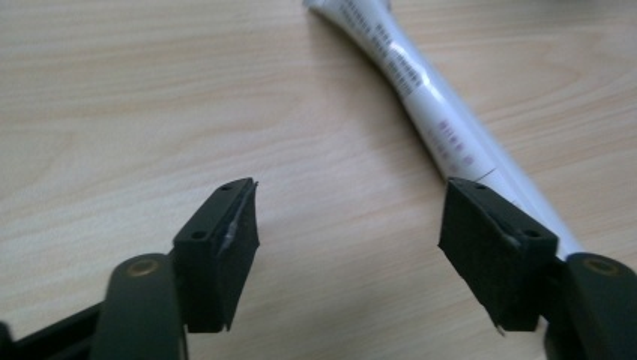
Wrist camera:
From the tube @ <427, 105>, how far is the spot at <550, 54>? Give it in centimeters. The distance is about 11 cm.
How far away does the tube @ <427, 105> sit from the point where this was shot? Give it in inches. Around 5 in.
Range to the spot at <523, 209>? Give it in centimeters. Approximately 12 cm.
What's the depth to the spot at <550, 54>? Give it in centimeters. I'd estimate 19 cm.
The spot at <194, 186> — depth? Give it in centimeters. Maybe 14 cm.
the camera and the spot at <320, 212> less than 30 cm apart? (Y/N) Y.
